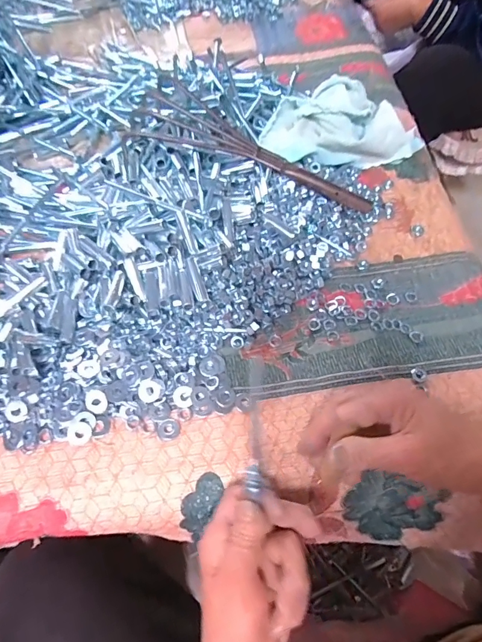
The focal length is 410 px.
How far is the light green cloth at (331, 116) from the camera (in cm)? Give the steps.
Endpoints: (262, 130), (424, 146)
Real size ≈ 20.2 cm
Size in the image = √((424 − 262)² + (146 − 130)²) = 163 px
Distance = focal length × real size / size in the image = 410 × 20.2 / 163 = 50.8 cm
